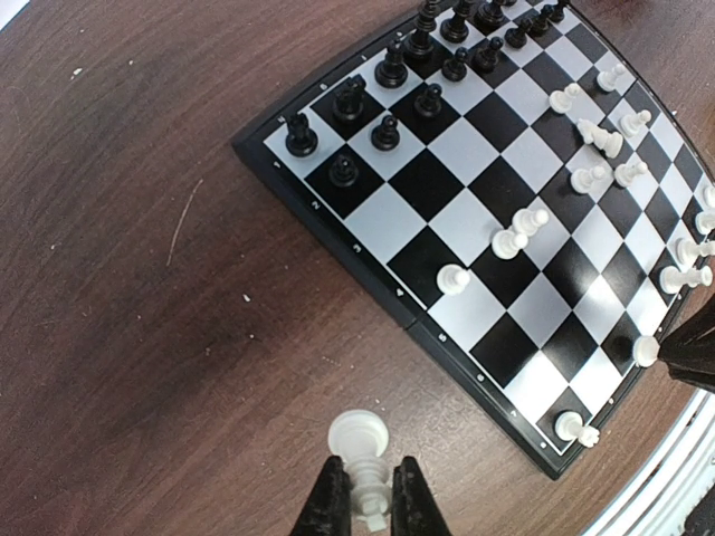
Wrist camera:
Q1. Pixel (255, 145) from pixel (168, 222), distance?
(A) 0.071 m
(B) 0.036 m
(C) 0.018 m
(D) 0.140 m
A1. A

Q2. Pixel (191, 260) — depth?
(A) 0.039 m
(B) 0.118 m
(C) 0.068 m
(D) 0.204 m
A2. D

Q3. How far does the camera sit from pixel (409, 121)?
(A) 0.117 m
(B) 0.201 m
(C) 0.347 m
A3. B

